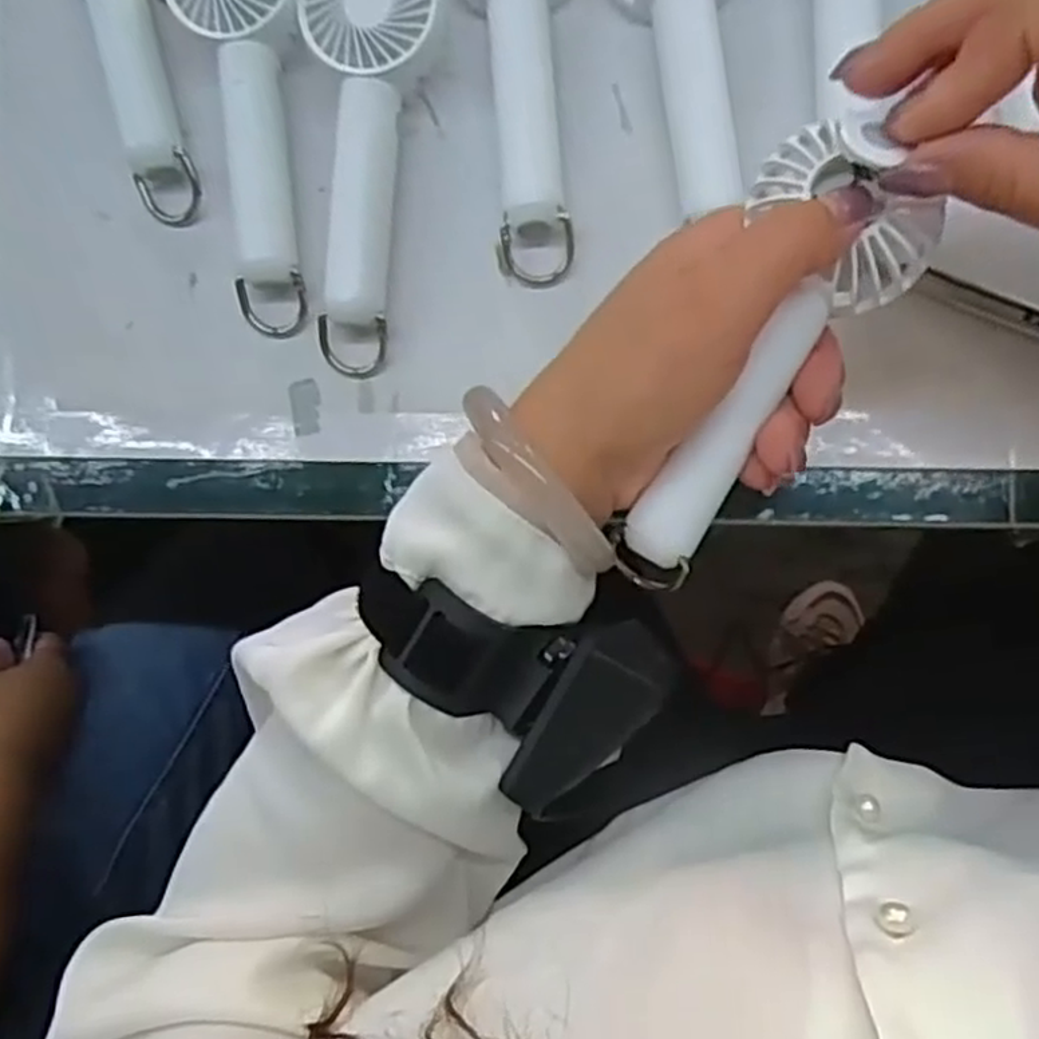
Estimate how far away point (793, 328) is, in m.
0.267
